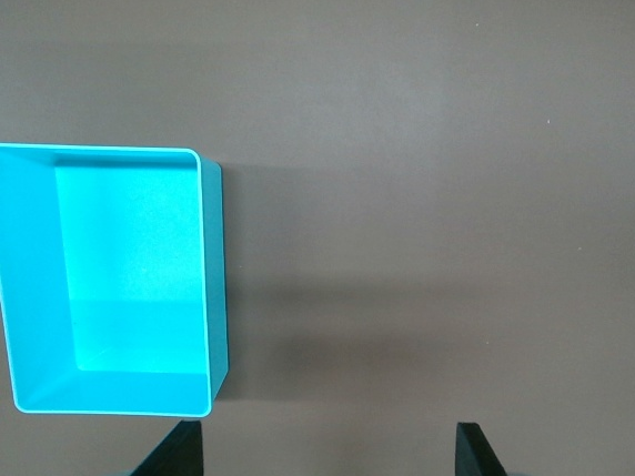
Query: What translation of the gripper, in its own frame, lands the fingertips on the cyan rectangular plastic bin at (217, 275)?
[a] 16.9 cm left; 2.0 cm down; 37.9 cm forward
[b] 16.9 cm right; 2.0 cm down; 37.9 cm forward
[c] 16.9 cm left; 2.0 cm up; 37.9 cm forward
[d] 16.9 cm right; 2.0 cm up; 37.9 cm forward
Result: c
